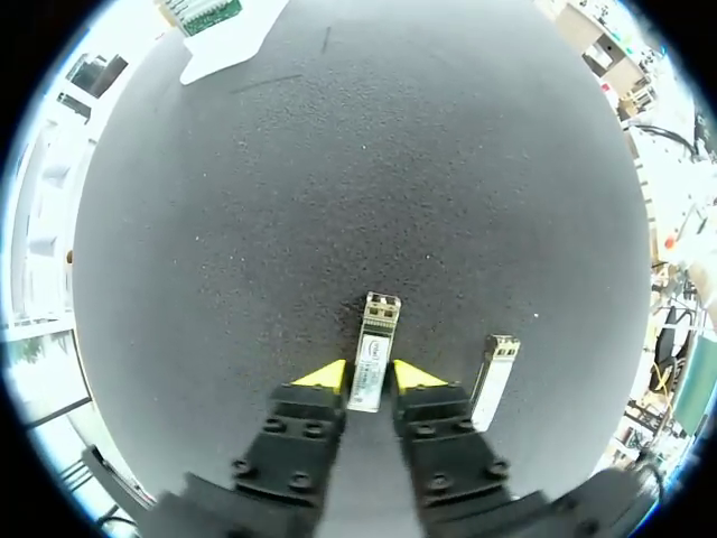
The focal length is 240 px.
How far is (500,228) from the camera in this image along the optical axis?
0.106 meters

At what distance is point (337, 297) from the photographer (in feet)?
0.349

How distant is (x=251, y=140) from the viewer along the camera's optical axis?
10.6 centimetres

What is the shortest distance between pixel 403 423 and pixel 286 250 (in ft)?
0.293

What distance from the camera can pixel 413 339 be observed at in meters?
0.106

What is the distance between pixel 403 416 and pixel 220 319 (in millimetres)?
101

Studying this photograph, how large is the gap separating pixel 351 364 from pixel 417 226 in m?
0.072

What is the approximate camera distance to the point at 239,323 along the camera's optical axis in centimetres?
10.6

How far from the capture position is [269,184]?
0.349ft

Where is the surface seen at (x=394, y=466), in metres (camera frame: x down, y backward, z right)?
(0.115, -0.105, 0.015)

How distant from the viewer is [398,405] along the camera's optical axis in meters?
0.077

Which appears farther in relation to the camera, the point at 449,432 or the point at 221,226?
the point at 221,226

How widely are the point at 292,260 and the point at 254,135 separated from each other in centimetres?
7.9

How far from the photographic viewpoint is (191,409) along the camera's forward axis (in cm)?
10.5

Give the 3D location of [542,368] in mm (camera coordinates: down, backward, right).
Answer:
(57, -105, 105)

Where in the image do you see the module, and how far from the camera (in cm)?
(373,350), 9.9 cm

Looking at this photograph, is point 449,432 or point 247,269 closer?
point 449,432
